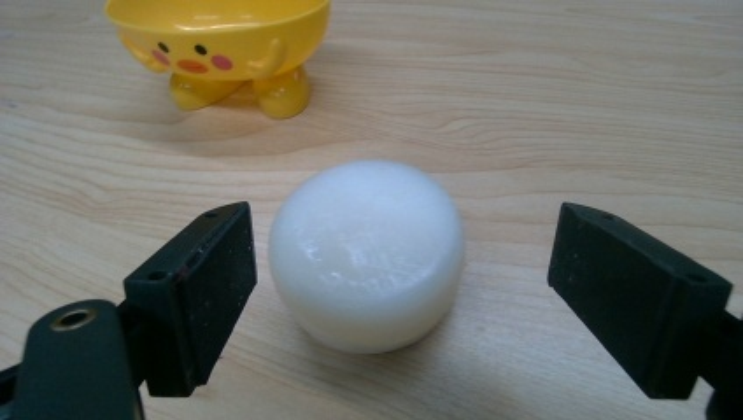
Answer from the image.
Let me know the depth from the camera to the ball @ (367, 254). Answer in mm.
117 millimetres
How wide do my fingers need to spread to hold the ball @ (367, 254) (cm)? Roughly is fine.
6 centimetres
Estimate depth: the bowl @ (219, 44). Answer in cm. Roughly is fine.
18 centimetres
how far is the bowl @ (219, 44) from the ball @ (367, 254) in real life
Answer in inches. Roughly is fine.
5 inches
